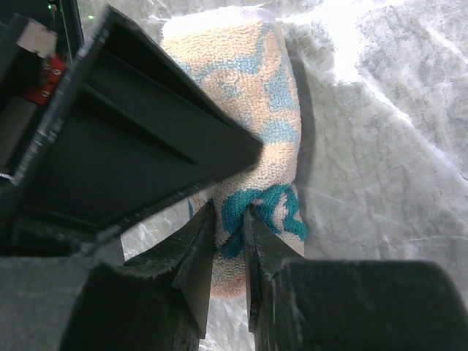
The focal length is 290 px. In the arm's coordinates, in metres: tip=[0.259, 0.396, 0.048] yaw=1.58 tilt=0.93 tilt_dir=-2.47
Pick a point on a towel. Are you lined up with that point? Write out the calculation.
Towel: at (229, 47)
Where the gripper would land if lowered straight down: (269, 195)
Gap right in the image ≈ 0.016 m, after correcting for the viewing angle (in raw pixels, the point is left of the landing spot)
Gap up in the image ≈ 0.074 m
Image right, in the arm's axes = (cos(yaw), sin(yaw)) = (cos(1.58), sin(1.58)) = (-0.009, 1.000)
Image up, in the arm's axes = (-sin(yaw), cos(yaw)) = (-1.000, -0.009)
Move = gap right * image right + gap up * image up = 0.016 * (-0.009, 1.000) + 0.074 * (-1.000, -0.009) = (-0.074, 0.015) m
Goal = tip + move = (0.259, 0.396) + (-0.074, 0.015) = (0.185, 0.411) m
Length of the move = sqrt((-0.074)^2 + 0.015^2) = 0.076 m
Lined up (within 0.02 m)? 0.076 >= 0.02, so no
